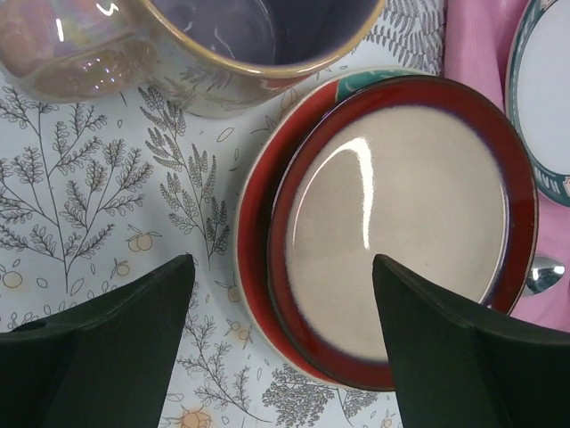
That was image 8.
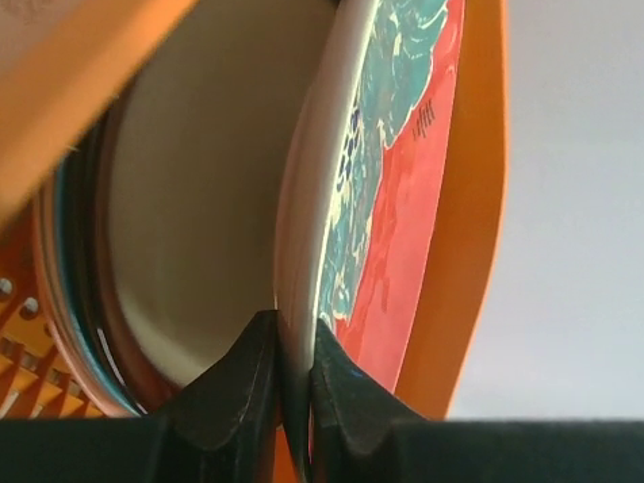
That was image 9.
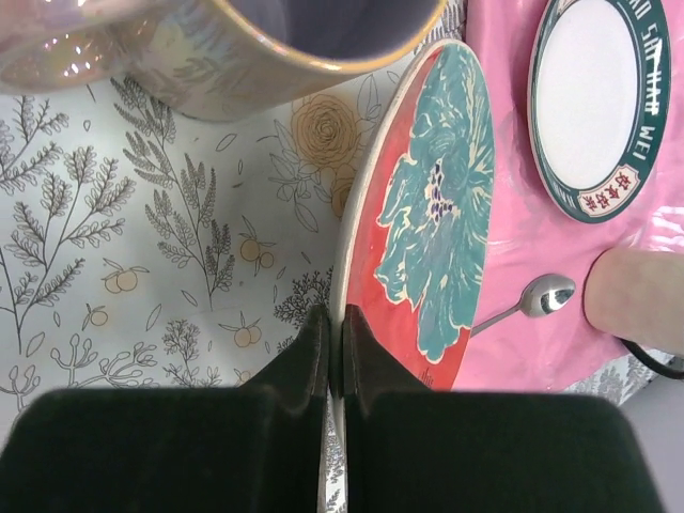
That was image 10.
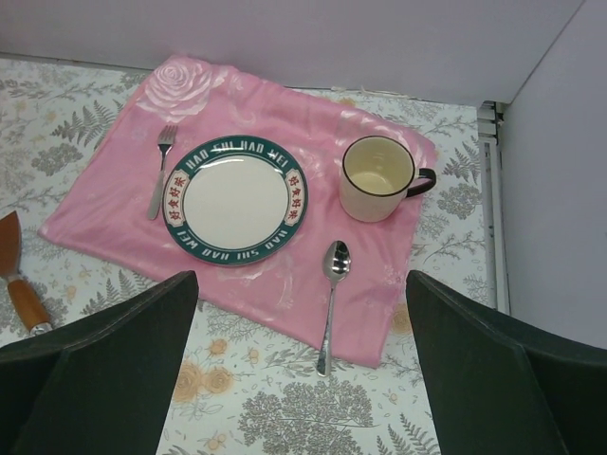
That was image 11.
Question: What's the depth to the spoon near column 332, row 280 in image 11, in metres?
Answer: 0.483 metres

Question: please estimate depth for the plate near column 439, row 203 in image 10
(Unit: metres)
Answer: 0.236 metres

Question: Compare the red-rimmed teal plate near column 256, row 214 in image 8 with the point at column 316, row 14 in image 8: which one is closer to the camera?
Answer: the point at column 316, row 14 in image 8

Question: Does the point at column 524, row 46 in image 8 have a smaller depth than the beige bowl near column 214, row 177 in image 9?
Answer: no

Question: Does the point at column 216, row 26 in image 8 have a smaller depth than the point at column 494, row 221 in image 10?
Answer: yes

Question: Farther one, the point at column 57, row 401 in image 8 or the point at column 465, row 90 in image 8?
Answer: the point at column 465, row 90 in image 8

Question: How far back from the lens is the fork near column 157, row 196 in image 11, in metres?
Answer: 0.532 metres

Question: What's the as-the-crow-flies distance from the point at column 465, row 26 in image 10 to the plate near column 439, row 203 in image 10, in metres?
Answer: 0.128 metres

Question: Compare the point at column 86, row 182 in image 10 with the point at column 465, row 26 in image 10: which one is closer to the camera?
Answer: the point at column 86, row 182 in image 10

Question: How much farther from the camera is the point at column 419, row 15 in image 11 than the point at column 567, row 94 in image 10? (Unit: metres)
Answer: 0.174 metres

